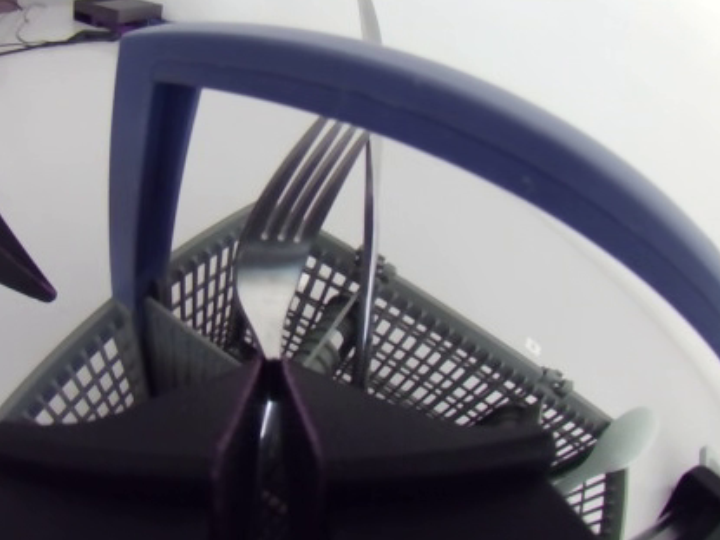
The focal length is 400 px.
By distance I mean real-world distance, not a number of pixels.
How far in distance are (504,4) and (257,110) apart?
1.247 ft

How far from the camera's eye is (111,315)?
0.11 metres

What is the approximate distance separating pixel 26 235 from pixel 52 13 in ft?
3.13

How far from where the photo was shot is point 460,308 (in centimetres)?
34.9

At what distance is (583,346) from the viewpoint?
1.251 ft

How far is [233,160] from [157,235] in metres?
0.30

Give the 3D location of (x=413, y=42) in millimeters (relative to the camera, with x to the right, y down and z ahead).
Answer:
(97, -340, 526)

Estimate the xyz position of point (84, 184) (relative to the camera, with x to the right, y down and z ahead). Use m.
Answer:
(-0.247, -0.080, 0.289)

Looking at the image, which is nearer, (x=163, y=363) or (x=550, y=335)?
(x=163, y=363)

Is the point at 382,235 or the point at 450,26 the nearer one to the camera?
the point at 382,235

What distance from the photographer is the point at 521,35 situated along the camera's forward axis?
0.44 m

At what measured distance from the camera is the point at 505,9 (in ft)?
1.42

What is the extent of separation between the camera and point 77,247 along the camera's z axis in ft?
0.81

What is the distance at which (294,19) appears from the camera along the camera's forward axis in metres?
0.59

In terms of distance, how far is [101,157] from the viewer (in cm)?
32.3

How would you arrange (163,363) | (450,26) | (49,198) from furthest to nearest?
(450,26) > (49,198) > (163,363)

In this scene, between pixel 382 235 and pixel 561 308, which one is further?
pixel 561 308

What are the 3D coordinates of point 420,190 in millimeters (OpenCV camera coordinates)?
(75, -95, 466)

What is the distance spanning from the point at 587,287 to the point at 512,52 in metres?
0.33

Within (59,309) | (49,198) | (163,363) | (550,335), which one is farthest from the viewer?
(550,335)

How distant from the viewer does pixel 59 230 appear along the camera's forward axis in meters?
0.25

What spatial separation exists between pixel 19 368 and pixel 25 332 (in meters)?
0.03
